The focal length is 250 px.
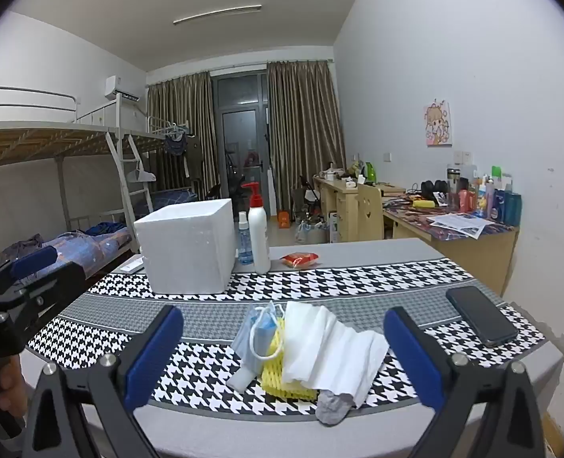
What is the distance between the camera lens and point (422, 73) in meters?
1.28

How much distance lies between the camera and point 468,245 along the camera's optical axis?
697 mm

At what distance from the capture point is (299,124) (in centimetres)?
366.8

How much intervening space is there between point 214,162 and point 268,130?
1.03 metres

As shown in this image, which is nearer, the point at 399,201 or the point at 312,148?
the point at 399,201

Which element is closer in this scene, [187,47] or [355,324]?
[355,324]

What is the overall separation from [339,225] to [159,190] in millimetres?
3215

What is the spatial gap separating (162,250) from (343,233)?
1.87 metres

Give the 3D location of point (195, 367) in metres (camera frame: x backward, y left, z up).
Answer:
(-0.265, 0.112, -0.178)

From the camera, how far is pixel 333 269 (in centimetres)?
52.7

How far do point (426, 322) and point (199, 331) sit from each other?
355 mm

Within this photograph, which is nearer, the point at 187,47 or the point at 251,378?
the point at 251,378

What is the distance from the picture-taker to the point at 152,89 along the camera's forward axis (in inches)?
135.00

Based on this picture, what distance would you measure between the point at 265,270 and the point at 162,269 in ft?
0.72

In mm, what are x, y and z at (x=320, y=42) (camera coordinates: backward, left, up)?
(-3204, -642, 3170)

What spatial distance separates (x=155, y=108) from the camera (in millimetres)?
3526

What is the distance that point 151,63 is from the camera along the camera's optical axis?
3.06m

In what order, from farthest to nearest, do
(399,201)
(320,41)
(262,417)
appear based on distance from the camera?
(320,41)
(399,201)
(262,417)

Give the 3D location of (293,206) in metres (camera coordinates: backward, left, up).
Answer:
(-3.852, -0.185, 0.362)

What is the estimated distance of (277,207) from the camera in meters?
3.99

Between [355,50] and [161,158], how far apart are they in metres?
3.49

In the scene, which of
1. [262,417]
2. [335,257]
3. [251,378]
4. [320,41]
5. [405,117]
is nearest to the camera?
[262,417]

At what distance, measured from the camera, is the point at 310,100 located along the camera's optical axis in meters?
3.57
